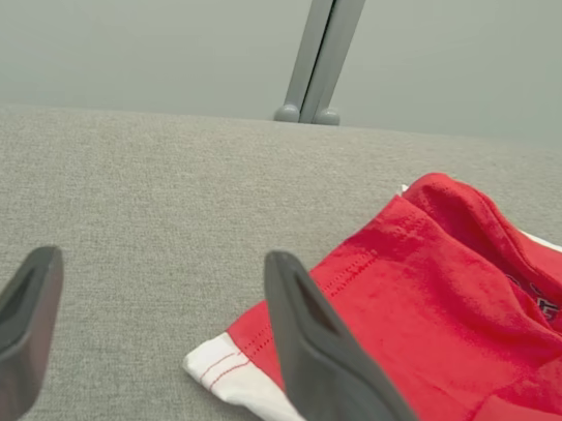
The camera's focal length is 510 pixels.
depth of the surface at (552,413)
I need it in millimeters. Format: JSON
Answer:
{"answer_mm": 221}
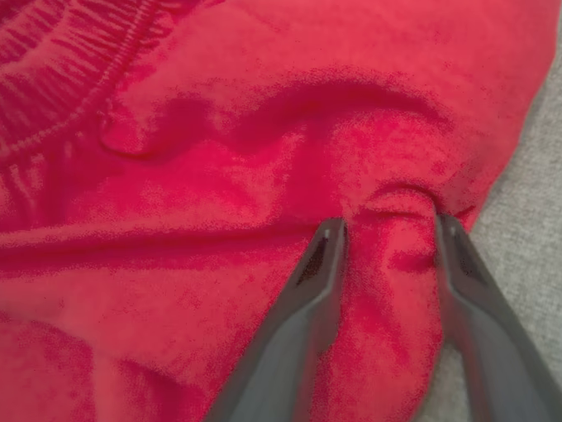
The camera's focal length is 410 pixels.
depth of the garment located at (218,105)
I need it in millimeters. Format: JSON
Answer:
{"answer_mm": 117}
